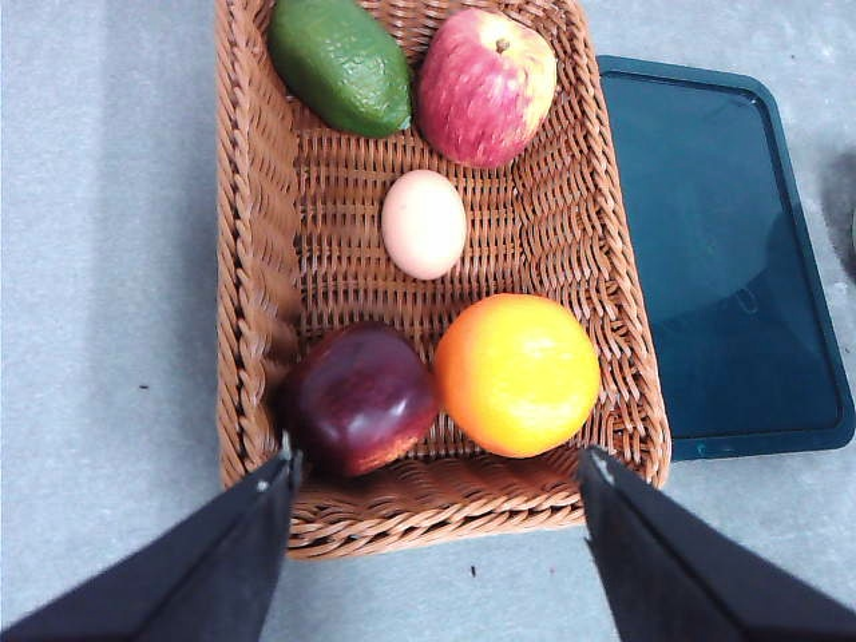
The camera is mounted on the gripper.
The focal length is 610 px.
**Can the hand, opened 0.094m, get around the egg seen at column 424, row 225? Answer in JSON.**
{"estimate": true}

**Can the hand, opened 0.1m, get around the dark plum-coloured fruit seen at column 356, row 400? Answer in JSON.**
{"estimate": true}

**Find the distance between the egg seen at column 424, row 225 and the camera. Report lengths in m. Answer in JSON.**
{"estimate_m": 0.299}

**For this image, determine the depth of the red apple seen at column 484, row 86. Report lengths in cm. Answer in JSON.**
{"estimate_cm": 29.5}

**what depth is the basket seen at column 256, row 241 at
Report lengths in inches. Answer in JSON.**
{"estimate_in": 10.2}

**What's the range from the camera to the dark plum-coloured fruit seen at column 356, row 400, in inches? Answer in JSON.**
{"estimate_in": 9.5}

